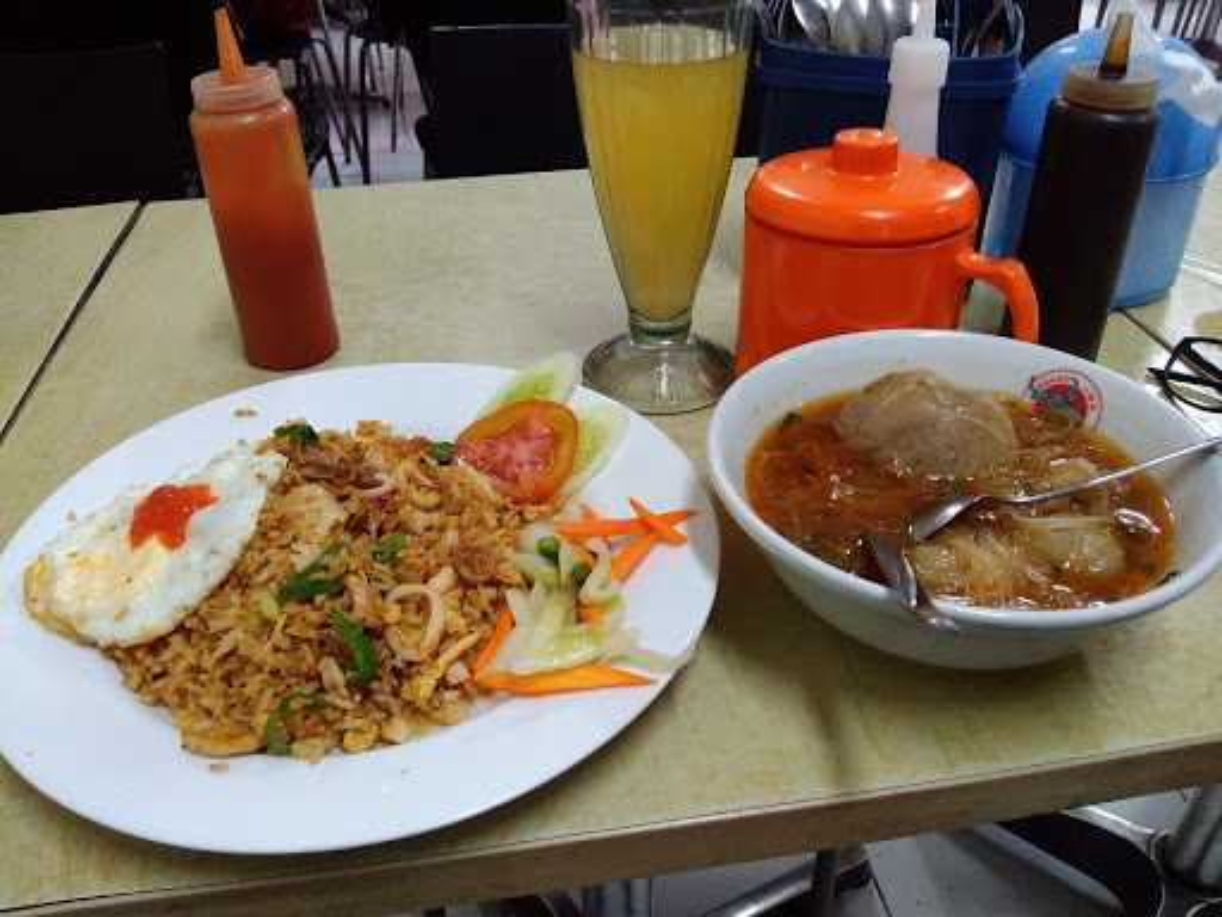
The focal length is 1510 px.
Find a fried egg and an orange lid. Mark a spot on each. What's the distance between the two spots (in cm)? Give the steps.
Fried egg: pixel (151, 552), depth ≈ 62.3 cm
Orange lid: pixel (862, 192), depth ≈ 67.9 cm
Gap across the image ≈ 34.2 cm
Depth gap = 67.9 − 62.3 = 5.6 cm
Total distance = √(gap across the image² + depth gap²) = √(34.2² + 5.6²) = 34.7 cm
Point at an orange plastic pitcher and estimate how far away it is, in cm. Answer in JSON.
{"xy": [862, 247], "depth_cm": 67.7}
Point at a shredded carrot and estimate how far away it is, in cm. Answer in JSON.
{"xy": [564, 679], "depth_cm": 57.7}
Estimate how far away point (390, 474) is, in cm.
68.1
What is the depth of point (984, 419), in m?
0.626
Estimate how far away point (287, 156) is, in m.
0.777
